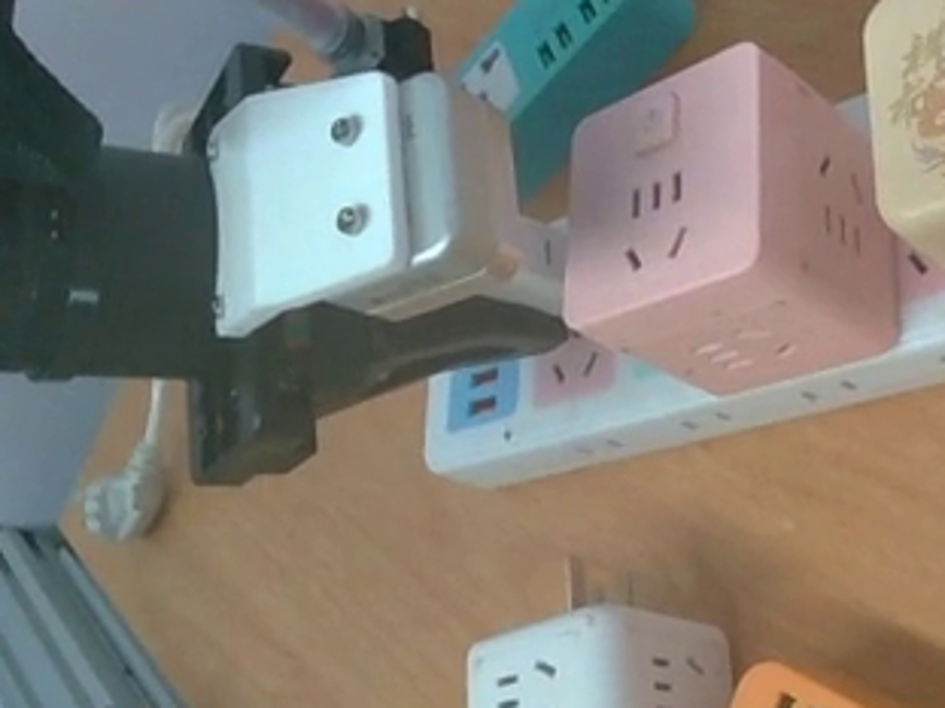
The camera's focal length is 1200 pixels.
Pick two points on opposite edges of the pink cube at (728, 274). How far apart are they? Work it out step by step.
Physical size ≈ 8.0 cm
Opposite edges: (673, 76), (759, 383)
Size in the image = √((759 − 673)² + (383 − 76)²) = 319 px
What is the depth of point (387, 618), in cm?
45.0
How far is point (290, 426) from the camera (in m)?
0.278
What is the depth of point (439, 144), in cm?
24.0
